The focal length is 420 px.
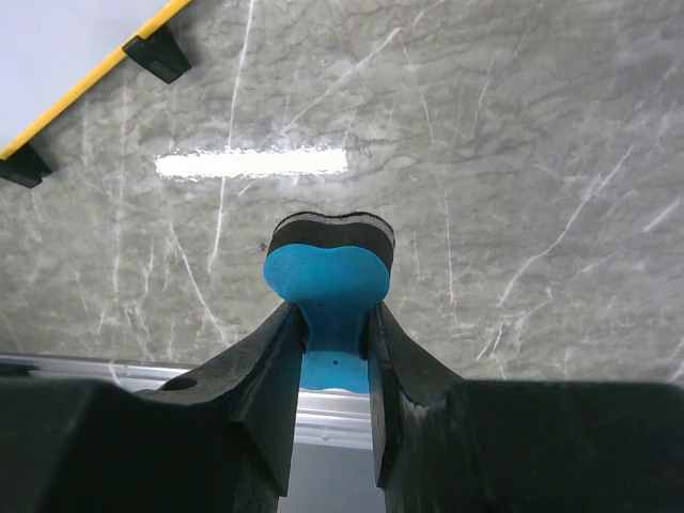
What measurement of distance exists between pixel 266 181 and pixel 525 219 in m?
0.175

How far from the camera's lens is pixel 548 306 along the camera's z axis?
0.302 m

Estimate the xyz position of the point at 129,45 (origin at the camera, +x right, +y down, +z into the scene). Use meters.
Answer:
(-0.119, -0.113, 0.224)

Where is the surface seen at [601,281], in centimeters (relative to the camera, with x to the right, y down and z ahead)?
(17.2, 1.9, 28.6)

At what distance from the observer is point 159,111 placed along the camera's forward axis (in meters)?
0.279

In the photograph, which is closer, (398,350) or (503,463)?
(503,463)

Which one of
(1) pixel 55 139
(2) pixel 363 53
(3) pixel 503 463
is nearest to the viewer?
(3) pixel 503 463

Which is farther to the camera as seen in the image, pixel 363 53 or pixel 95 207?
pixel 95 207

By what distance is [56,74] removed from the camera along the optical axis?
0.244 meters

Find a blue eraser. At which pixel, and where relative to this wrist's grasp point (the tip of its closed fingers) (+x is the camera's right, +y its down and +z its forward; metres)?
(326, 280), offset (-0.002, -0.011, -0.029)

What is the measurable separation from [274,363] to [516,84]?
0.717 feet

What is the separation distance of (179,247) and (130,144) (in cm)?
8.3

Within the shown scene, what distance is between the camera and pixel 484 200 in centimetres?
27.2

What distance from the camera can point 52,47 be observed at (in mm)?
230

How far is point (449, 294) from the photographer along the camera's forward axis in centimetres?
31.1

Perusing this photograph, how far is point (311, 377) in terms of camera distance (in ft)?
0.502

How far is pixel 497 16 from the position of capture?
221 mm

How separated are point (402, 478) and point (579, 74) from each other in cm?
24.2
